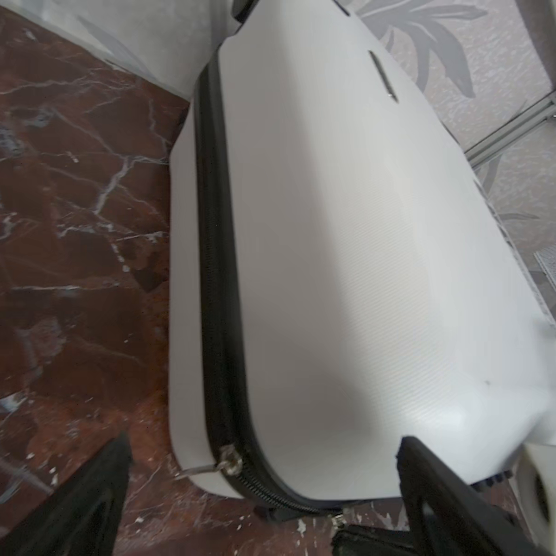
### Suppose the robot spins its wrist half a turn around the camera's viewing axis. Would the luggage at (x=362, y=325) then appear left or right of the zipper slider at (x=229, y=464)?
Left.

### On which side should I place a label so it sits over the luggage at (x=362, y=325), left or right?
Right.

